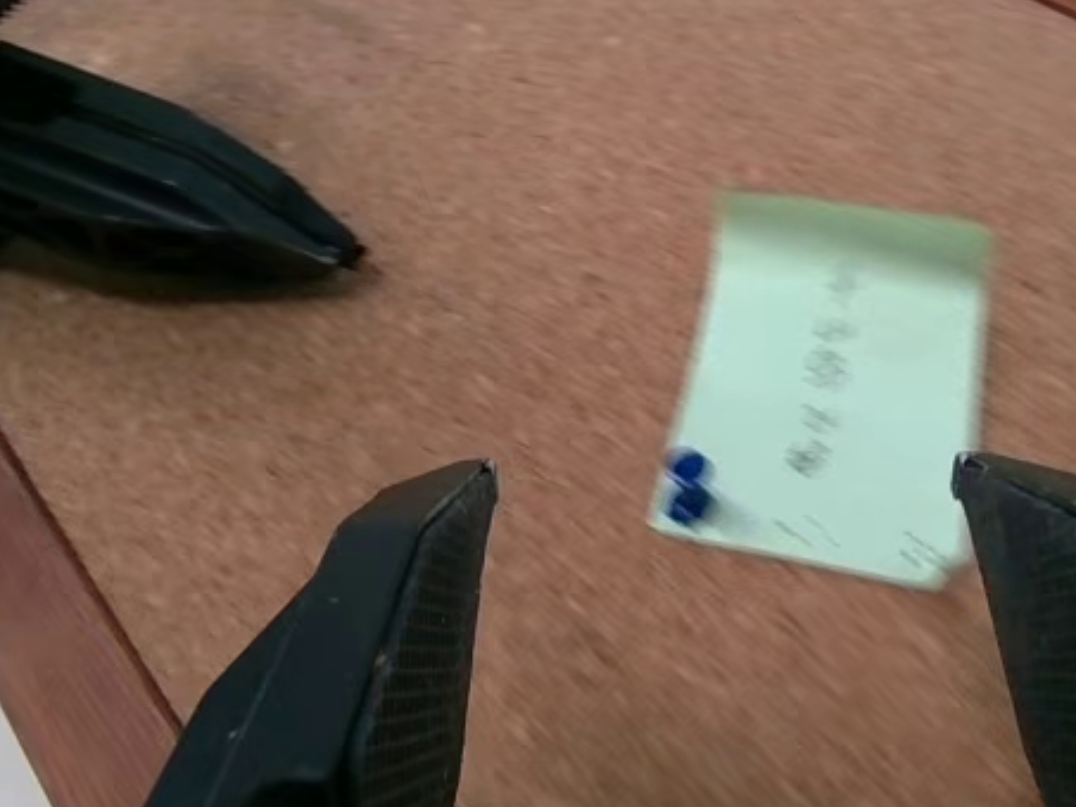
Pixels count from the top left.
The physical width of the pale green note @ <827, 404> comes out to 2.3 in.
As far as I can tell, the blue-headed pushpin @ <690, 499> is 6.6 in from the camera.
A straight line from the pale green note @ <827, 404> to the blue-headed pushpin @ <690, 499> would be 1.5 in long.
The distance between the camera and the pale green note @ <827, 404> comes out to 7.3 in.
